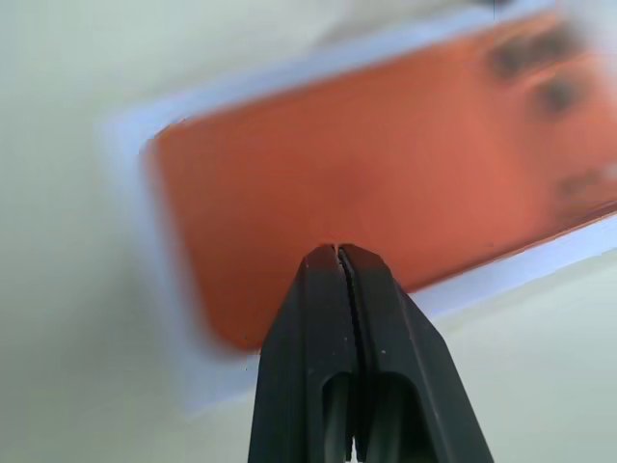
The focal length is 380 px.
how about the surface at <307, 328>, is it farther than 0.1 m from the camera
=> no
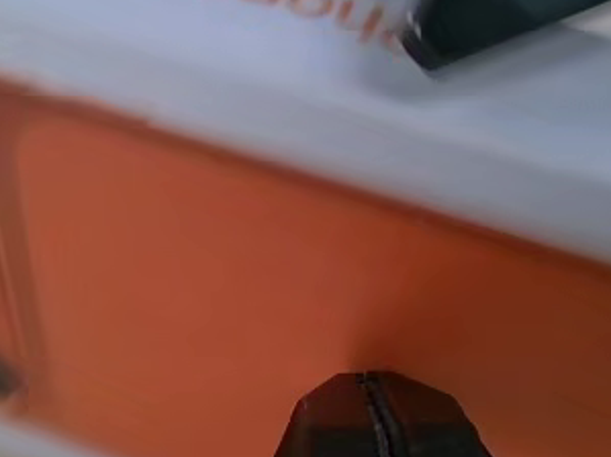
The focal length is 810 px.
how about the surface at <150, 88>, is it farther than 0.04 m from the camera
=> yes
